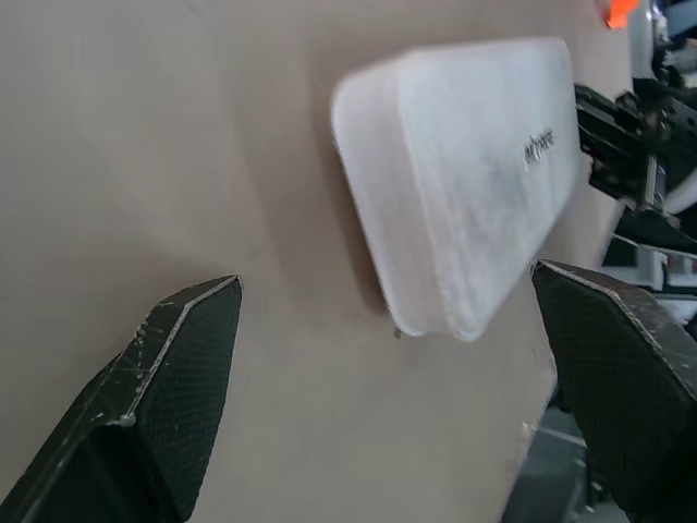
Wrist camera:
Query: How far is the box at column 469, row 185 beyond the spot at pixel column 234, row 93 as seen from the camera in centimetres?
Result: 2.7
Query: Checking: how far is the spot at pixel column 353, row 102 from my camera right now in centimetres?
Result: 11.4
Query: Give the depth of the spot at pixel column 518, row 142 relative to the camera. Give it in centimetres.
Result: 16.5
